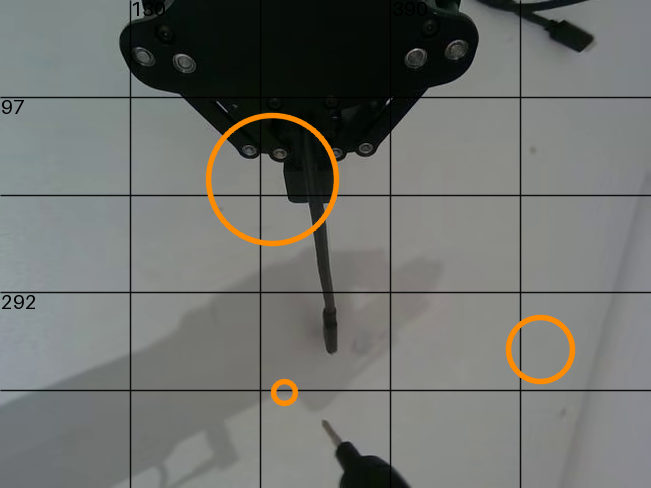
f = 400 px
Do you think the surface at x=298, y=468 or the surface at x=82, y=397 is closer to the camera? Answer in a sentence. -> The surface at x=82, y=397 is closer to the camera.
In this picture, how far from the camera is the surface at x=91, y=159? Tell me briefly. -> 16.4 centimetres or so.
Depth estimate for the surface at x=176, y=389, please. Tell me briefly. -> Roughly 21.1 centimetres.
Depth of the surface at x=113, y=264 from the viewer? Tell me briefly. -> Estimated at 18.0 centimetres.
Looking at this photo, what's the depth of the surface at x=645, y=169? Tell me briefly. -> Estimated at 33.7 centimetres.
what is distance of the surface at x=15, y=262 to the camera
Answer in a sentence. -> The surface at x=15, y=262 sits about 16.6 centimetres away.
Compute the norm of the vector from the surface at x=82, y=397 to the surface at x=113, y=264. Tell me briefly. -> Best guess: 7.1 centimetres.
